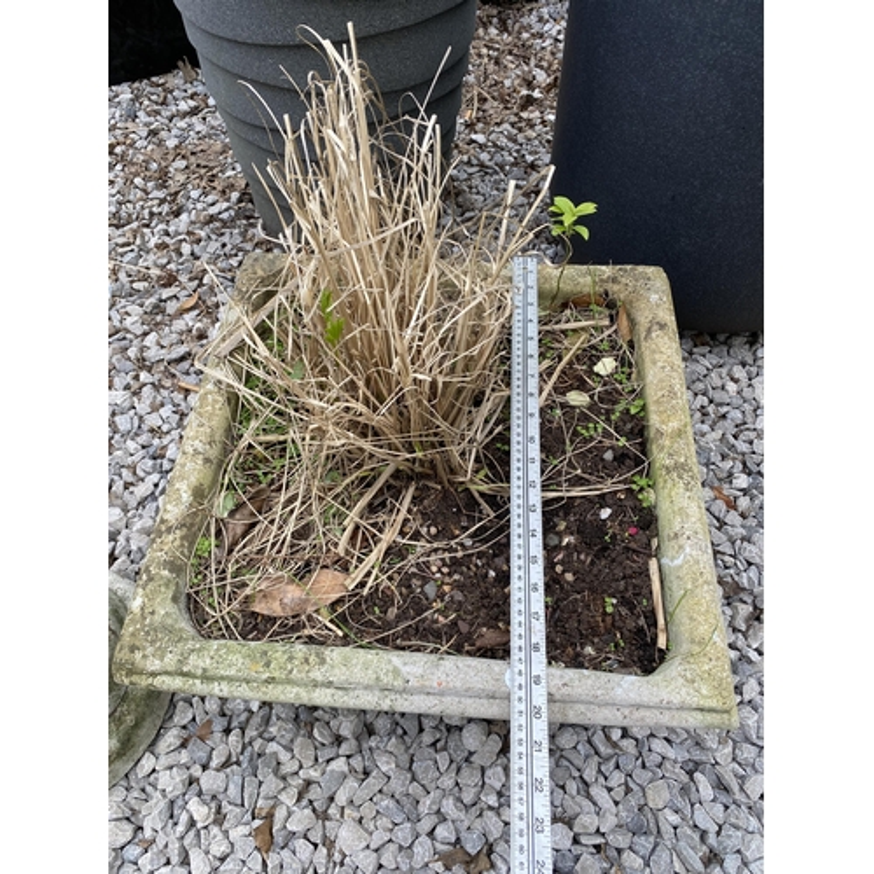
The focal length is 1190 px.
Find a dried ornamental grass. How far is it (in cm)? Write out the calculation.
Pixel: (360, 346)
Edges: (313, 614), (423, 110)
Apparent size = √((423 - 313)² + (614 - 110)²) = 516 px
Physical size ≈ 46.0 cm
Distance = focal length × physical size / apparent size = 1190 × 46.0 / 516 = 106.1 cm
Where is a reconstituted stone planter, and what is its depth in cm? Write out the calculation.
Pixel: (423, 673)
Edges: (124, 626), (707, 537)
Apparent size = √((707 - 124)² + (626 - 537)²) = 590 px
Physical size ≈ 47.2 cm
Distance = focal length × physical size / apparent size = 1190 × 47.2 / 590 = 95.2 cm
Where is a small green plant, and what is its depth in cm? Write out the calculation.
Pixel: (568, 226)
Edges: (556, 298), (570, 200)
Apparent size = √((570 - 556)² + (298 - 200)²) = 99 px
Physical size ≈ 9.4 cm
Distance = focal length × physical size / apparent size = 1190 × 9.4 / 99 = 113.0 cm
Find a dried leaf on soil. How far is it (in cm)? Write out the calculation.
Pixel: (298, 593)
Edges: (252, 603), (345, 584)
Apparent size = √((345 - 252)² + (603 - 584)²) = 95 px
Physical size ≈ 8.2 cm
Distance = focal length × physical size / apparent size = 1190 × 8.2 / 95 = 102.7 cm
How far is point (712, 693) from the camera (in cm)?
92.3
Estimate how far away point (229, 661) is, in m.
0.947
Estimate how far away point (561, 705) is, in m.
0.940
